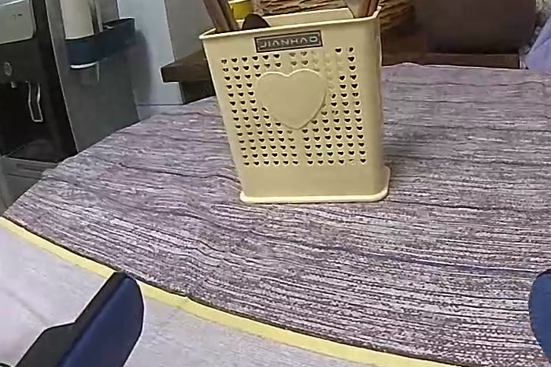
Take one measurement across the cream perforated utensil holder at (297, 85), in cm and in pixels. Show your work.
Real size ≈ 13.2 cm
Opposite edges: (221, 113), (381, 103)
Size in pixels = √((381 - 221)² + (113 - 103)²) = 160 px
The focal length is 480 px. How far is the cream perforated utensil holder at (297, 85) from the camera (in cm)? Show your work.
Depth = focal length · real size / size in pixels = 480 · 13.2 / 160 = 39.6 cm
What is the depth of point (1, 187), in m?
1.104
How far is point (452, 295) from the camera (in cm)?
28.5
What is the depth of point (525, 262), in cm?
30.0
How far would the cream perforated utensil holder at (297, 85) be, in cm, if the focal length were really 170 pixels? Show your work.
Depth = focal length · real size / size in pixels = 170 · 13.2 / 160 = 14.0 cm
